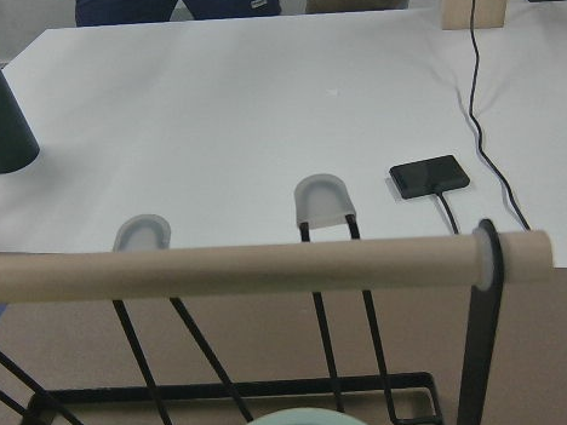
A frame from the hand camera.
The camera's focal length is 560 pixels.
- nearest pick (the spot at [240, 35], the spot at [463, 320]): spot at [463, 320]
- nearest pick (the spot at [509, 5], the spot at [284, 304]): spot at [284, 304]
- nearest pick (the spot at [281, 371], the spot at [138, 158]): spot at [281, 371]
- the spot at [265, 365] depth value (inches): 13.3
- the spot at [284, 304] / the spot at [265, 365] distance (inches): 1.8
- Euclidean distance the spot at [138, 158] to the spot at [463, 320] (inches): 19.4
